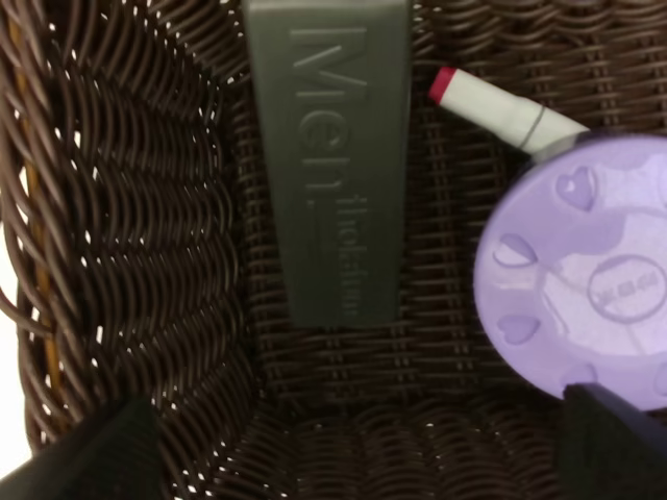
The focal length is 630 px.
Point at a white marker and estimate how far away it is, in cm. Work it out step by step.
Position in the image: (522, 122)
Edge pixels: (496, 134), (515, 96)
Span in the image = √((515 − 496)² + (134 − 96)²) = 42 px
True span ≈ 1.4 cm
Distance from the camera = focal length × true span ÷ span in the image = 630 × 1.4 ÷ 42 = 21.0 cm
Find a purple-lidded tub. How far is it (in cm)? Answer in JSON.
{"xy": [570, 266], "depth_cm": 16.7}
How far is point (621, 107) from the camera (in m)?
0.231
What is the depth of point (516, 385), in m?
0.228
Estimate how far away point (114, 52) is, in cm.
18.0
